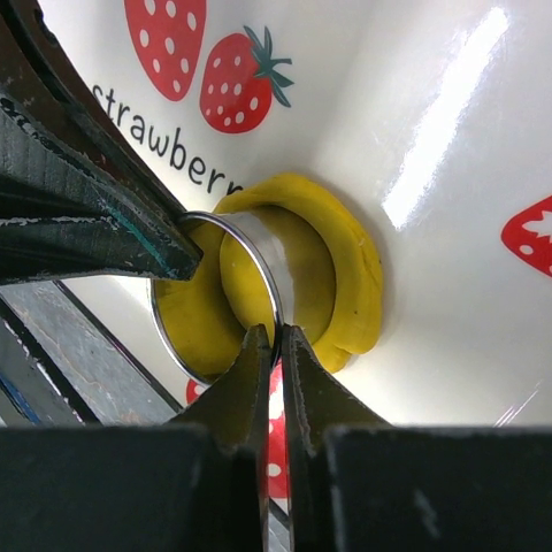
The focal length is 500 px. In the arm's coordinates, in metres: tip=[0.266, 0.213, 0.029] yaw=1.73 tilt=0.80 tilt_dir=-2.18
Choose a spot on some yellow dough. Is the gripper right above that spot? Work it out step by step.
Yellow dough: at (306, 250)
Where the gripper would land: (316, 313)
Offset right in the image ≈ -0.005 m
Offset up in the image ≈ 0.021 m
Image right, in the arm's axes = (cos(yaw), sin(yaw)) = (cos(1.73), sin(1.73)) = (-0.159, 0.987)
Image up, in the arm's axes = (-sin(yaw), cos(yaw)) = (-0.987, -0.159)
Move = offset right · image right + offset up · image up = -0.005 · (-0.159, 0.987) + 0.021 · (-0.987, -0.159) = (-0.020, -0.008) m
Goal = tip + move = (0.266, 0.213) + (-0.020, -0.008) = (0.246, 0.205) m
Distance to move = √((-0.020)² + (-0.008)²) = 0.022 m
Lined up (within 0.02 m)? 0.022 ≥ 0.02, so no
